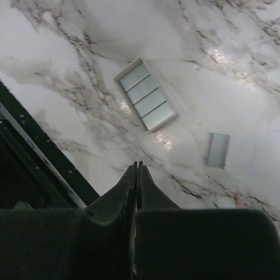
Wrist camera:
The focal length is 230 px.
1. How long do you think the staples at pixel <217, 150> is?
1.0 inches
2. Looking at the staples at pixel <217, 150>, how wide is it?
0.6 inches
